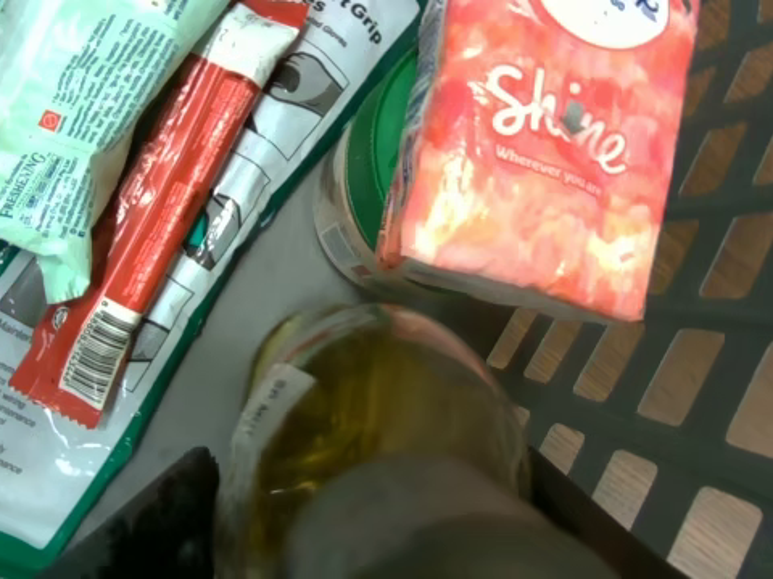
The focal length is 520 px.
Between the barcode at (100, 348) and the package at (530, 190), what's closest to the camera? The package.
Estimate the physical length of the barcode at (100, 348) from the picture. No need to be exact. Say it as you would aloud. Three centimetres.
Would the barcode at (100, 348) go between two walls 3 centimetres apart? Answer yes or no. Yes.
